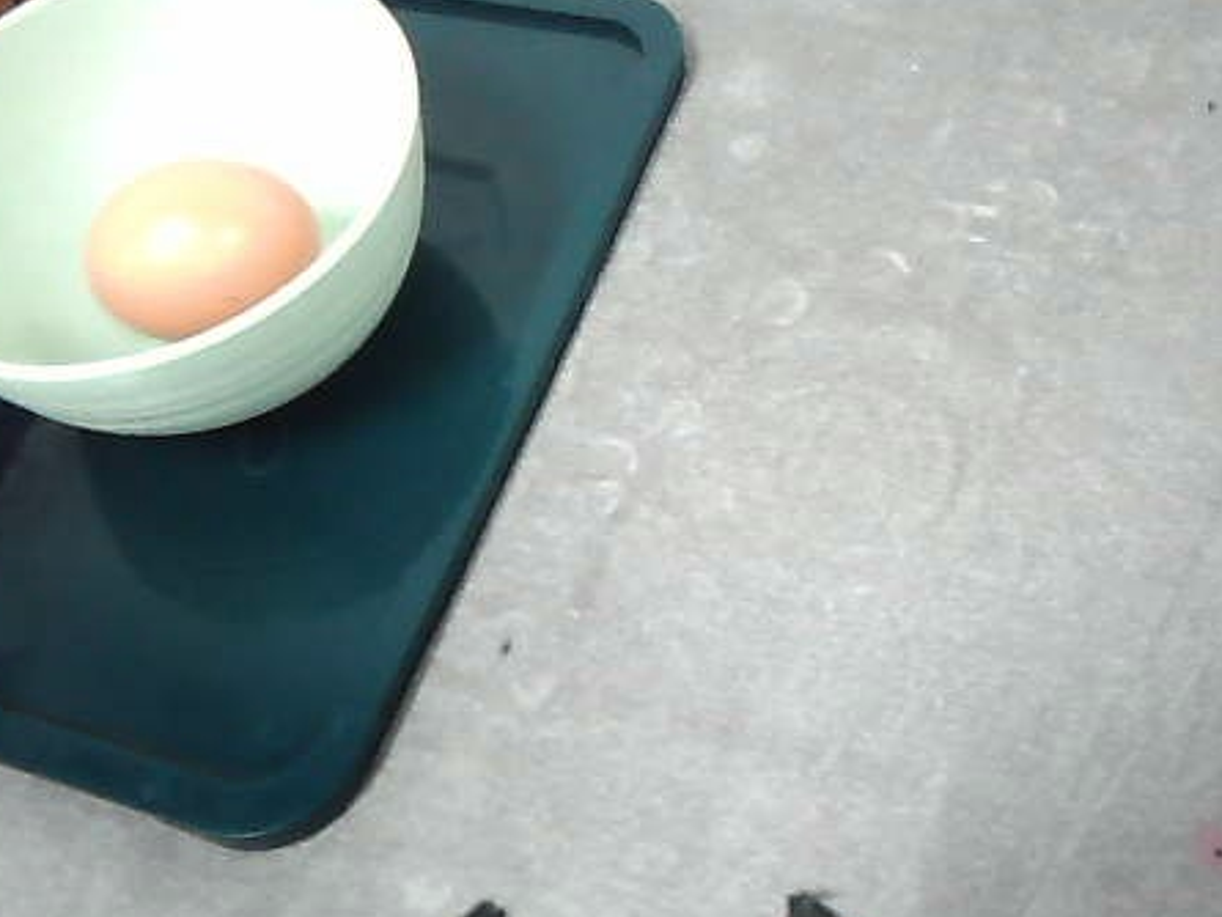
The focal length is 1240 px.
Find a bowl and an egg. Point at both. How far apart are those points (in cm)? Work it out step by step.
Bowl: at (97, 83), depth ≈ 31.9 cm
Egg: at (193, 240), depth ≈ 28.9 cm
Difference in the image plane ≈ 6.1 cm
Depth difference = 31.9 - 28.9 = 3.0 cm
Straight-line distance = √(difference in the image plane² + depth difference²) = √(6.1² + 3.0²) = 6.8 cm
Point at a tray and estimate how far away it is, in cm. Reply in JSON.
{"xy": [182, 624], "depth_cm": 29.6}
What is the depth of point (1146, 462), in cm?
29.0
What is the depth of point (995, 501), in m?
0.290
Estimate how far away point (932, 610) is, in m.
0.280
